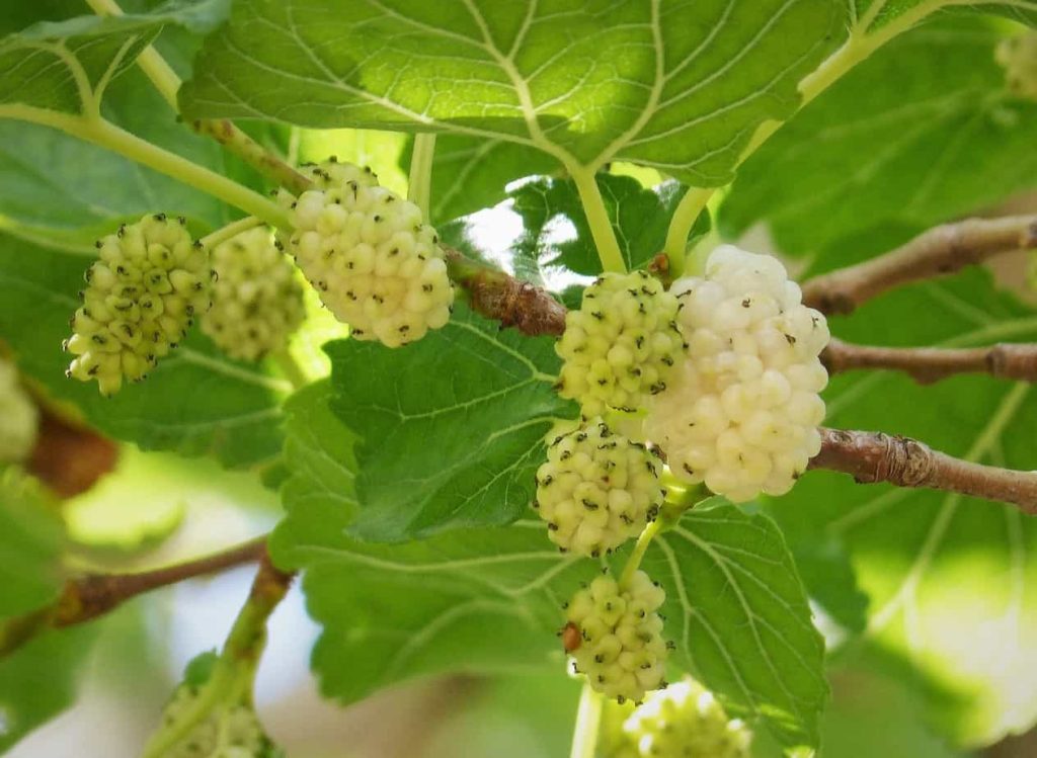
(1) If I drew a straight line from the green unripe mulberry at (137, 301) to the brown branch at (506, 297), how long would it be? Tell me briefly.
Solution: That's roughly 3.5 centimetres.
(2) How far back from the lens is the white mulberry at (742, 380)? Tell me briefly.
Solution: Roughly 18.0 centimetres.
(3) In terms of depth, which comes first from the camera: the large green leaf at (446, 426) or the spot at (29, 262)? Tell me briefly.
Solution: It's the large green leaf at (446, 426).
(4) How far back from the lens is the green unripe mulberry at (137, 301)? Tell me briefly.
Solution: It's about 18.6 centimetres away.
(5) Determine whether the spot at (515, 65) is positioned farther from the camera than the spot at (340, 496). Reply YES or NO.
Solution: NO
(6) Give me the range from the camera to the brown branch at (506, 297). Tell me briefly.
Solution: Roughly 19.5 centimetres.
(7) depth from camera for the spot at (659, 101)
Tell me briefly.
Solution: I'd say 19.3 centimetres.
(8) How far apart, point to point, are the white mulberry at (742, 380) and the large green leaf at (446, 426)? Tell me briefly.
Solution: The distance is about 4.2 centimetres.
